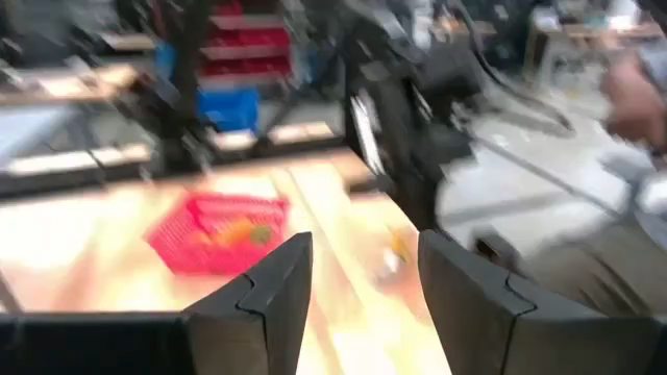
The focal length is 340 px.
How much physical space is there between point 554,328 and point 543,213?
2356 mm

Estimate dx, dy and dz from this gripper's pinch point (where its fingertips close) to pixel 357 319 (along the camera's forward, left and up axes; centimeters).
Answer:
(24.8, -1.3, -11.8)

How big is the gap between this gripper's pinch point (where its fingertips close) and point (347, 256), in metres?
0.343

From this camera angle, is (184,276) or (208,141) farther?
(208,141)

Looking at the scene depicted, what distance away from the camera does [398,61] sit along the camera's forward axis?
38.7 cm

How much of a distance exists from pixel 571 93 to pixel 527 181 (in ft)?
9.284

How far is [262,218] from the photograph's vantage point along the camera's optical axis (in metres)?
0.474

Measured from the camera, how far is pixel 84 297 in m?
0.385

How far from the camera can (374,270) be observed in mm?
424

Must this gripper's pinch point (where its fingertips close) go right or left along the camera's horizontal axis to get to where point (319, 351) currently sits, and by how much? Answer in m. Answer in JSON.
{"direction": "left", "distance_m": 0.026}

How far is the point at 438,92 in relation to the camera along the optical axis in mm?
374

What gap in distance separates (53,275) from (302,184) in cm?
37.4

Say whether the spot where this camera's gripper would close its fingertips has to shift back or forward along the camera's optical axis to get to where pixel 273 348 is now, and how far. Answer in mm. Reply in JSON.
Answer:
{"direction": "back", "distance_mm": 45}

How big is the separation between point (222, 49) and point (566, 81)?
4299 mm

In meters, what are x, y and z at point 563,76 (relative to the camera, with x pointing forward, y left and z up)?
(4.309, -2.927, 1.471)

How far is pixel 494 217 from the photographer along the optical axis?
201.4cm

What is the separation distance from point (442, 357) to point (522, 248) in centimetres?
169.2

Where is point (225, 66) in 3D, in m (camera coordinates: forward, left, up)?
(3.849, 1.268, 1.426)

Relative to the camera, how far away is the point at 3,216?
536 millimetres

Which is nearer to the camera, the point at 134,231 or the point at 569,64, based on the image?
the point at 134,231

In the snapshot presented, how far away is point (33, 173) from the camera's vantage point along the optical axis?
0.631m

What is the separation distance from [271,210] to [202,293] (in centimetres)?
14.3

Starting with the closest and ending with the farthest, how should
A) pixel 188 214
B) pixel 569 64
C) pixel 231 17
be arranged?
1. pixel 188 214
2. pixel 231 17
3. pixel 569 64

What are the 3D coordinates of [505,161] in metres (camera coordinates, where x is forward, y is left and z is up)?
(2.696, -1.361, 0.229)

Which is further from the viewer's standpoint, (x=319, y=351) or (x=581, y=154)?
(x=581, y=154)

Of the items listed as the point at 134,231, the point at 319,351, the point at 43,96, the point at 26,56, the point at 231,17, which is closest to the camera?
the point at 319,351

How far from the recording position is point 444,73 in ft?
1.198
